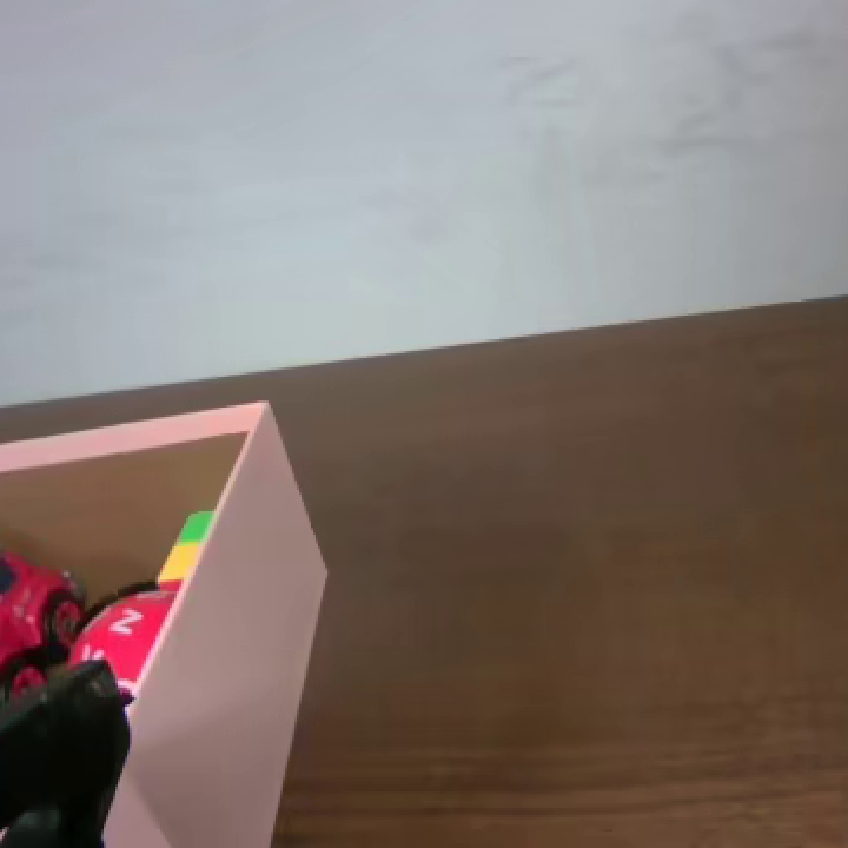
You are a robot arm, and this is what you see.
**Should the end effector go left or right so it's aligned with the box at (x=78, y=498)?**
left

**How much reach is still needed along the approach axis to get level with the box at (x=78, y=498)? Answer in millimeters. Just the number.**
240

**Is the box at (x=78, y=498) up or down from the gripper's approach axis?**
down

